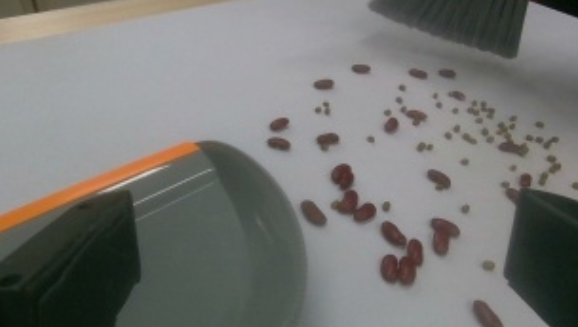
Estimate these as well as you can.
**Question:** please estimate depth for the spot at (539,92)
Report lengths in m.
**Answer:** 0.372 m

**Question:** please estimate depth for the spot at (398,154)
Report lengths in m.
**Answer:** 0.278 m

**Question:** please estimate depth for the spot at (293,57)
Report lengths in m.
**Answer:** 0.366 m

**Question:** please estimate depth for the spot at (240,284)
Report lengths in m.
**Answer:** 0.188 m

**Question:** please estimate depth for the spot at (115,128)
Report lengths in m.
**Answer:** 0.264 m

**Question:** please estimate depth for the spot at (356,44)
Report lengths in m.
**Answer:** 0.402 m

